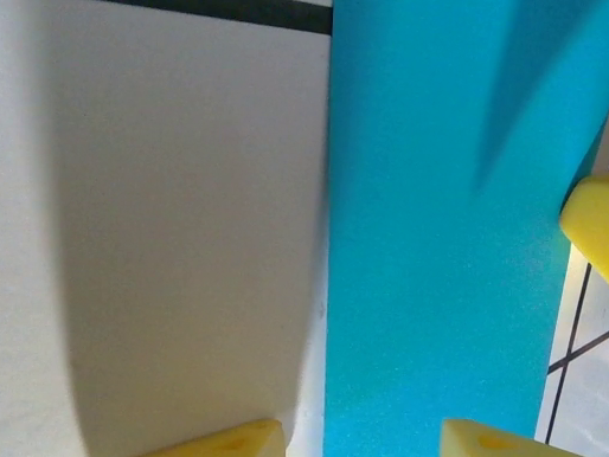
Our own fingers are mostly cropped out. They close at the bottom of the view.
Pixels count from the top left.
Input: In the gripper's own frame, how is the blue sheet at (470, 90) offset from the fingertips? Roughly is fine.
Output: 2 centimeters right / 6 centimeters up / 4 centimeters forward
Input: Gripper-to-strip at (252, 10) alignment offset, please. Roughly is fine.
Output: 2 centimeters left / 8 centimeters up
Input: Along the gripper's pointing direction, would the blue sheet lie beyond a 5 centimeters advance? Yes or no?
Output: No
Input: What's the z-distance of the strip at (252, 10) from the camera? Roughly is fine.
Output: 6 centimeters
